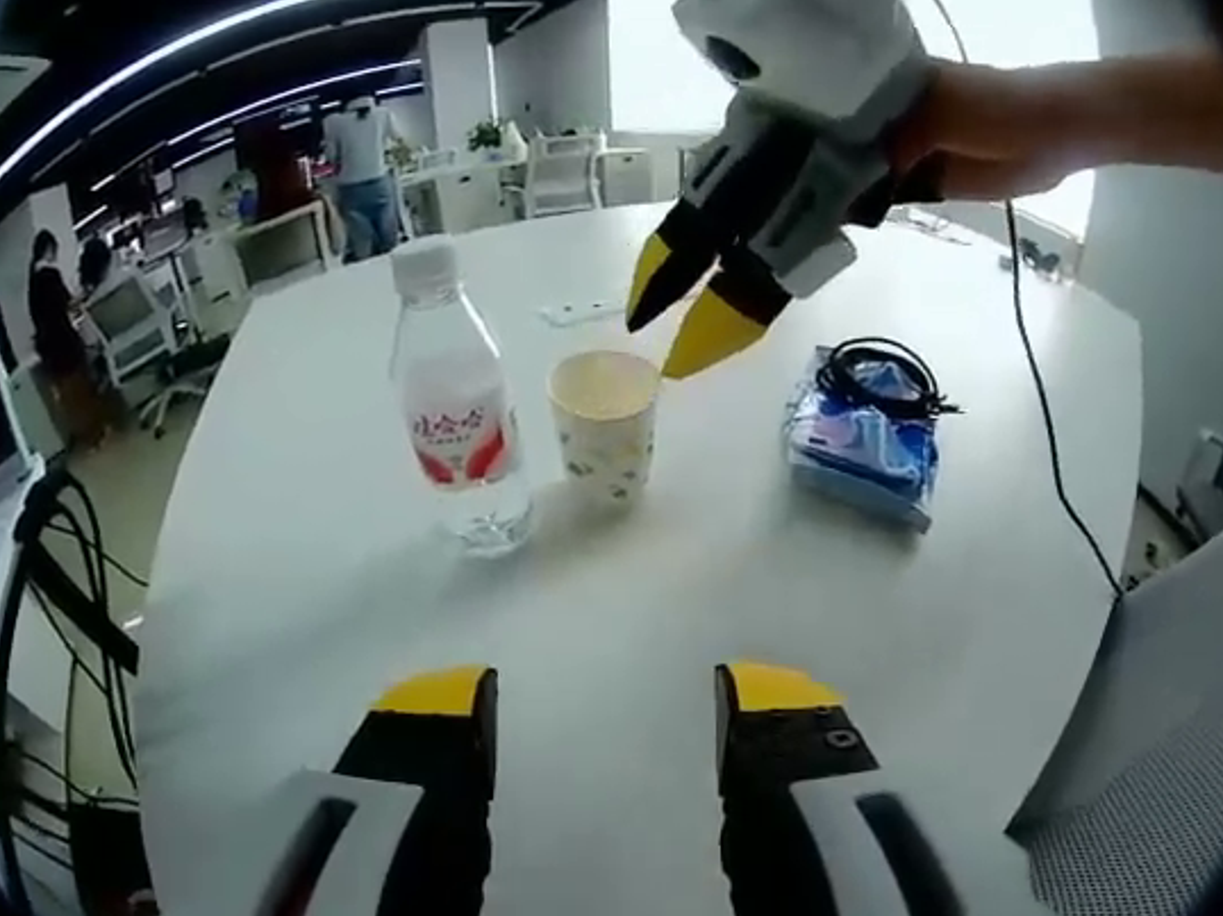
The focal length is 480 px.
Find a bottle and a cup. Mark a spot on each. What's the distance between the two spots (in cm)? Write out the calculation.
Bottle: pixel (448, 378), depth ≈ 19.3 cm
Cup: pixel (601, 389), depth ≈ 29.2 cm
Difference across the image ≈ 6.4 cm
Depth difference = 29.2 - 19.3 = 9.9 cm
Straight-line distance = sqrt(difference across the image^2 + depth difference^2) = sqrt(6.4^2 + 9.9^2) = 11.8 cm
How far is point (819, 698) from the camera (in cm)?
8.1
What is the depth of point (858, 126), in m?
0.11
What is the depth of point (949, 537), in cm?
25.7
